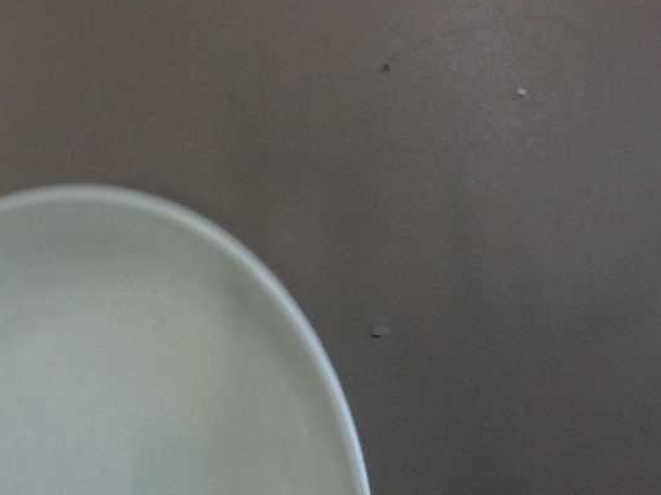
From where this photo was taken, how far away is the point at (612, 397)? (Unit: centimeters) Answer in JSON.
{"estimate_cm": 16.8}
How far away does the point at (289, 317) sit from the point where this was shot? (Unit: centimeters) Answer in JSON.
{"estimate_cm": 18.9}
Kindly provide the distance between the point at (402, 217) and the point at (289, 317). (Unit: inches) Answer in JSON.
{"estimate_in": 1.9}
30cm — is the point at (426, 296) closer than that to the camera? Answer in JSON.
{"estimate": true}
